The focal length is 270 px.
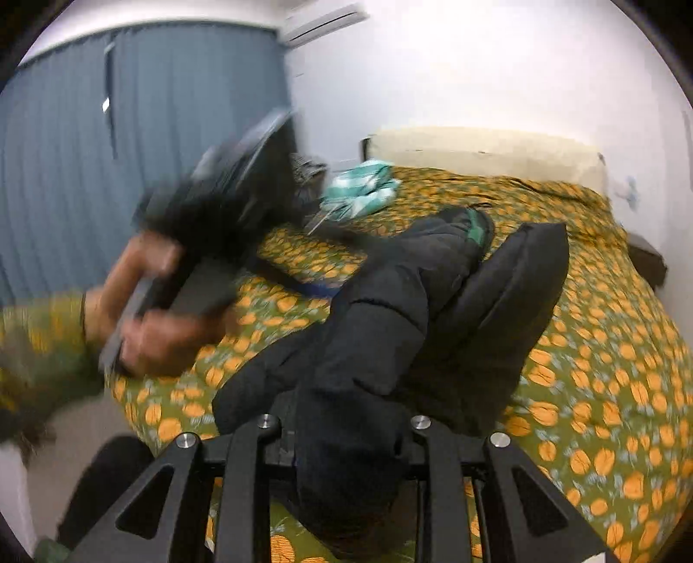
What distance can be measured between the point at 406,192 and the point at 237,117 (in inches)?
59.19

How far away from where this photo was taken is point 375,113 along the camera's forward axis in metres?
1.652

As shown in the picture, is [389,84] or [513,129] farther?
[389,84]

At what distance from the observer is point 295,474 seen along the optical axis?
6.7 cm

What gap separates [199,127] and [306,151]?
1.051 m

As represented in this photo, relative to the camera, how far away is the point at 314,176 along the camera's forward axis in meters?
2.144

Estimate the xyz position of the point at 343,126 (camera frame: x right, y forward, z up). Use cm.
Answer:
(3.1, 187.1, 143.3)

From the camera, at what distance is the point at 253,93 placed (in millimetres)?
1680

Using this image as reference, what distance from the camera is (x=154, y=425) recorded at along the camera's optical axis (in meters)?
0.286

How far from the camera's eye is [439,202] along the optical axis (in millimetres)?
1215

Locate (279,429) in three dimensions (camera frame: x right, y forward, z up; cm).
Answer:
(-2.0, 7.8, -4.3)

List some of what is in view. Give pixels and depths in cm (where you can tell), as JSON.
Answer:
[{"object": "curtain", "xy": [152, 130], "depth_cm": 121.2}, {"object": "bed", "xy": [607, 347]}, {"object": "garment", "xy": [412, 303]}, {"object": "headboard", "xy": [477, 152], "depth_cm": 124.1}]

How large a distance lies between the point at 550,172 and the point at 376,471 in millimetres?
1669

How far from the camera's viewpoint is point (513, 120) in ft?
3.629

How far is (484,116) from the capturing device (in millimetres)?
1218

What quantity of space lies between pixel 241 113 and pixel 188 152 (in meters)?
0.580

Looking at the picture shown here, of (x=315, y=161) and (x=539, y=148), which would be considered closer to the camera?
(x=539, y=148)

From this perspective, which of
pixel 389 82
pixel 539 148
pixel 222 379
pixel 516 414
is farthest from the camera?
pixel 389 82
